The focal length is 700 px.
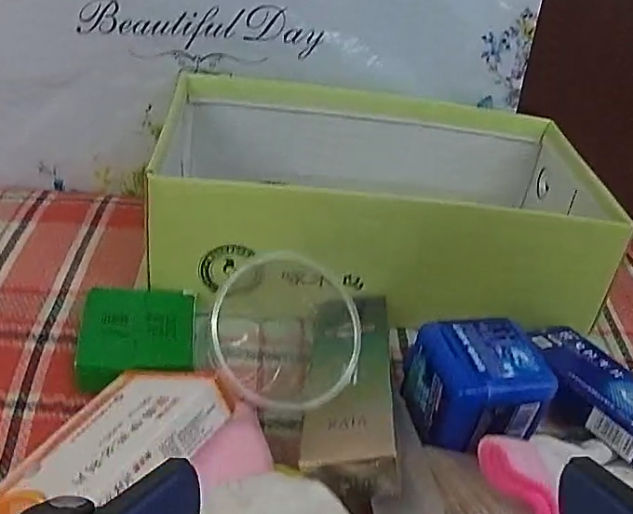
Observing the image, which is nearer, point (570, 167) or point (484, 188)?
point (570, 167)

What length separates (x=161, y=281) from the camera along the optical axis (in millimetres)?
376

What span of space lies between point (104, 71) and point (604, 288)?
0.365 metres

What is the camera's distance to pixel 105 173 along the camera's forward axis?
507 millimetres

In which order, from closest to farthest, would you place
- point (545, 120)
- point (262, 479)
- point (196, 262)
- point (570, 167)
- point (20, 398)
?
point (262, 479)
point (20, 398)
point (196, 262)
point (570, 167)
point (545, 120)

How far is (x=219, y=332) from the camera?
38.1cm

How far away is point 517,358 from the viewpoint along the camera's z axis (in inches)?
12.51

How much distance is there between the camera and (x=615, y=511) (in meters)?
0.107

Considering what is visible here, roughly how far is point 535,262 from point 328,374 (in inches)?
5.61

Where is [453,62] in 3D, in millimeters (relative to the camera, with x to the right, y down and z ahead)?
(97, -141, 481)

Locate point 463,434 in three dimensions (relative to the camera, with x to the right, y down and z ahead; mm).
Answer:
(67, 82, 309)

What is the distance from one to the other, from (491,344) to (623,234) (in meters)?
0.120

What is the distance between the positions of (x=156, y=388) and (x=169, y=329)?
60mm

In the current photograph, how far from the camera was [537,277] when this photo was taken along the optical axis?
38.7 centimetres

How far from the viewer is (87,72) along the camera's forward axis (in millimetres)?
462

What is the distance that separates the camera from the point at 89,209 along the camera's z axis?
1.563 ft

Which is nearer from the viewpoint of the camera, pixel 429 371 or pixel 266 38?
pixel 429 371

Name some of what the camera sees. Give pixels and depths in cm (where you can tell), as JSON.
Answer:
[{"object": "small green box", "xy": [137, 337], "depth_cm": 34.2}, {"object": "open lime-green cardboard box", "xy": [388, 237], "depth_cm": 36.7}, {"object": "clear round plastic lid", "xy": [286, 342]}, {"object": "gold-green carton", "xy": [351, 414], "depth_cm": 28.0}]
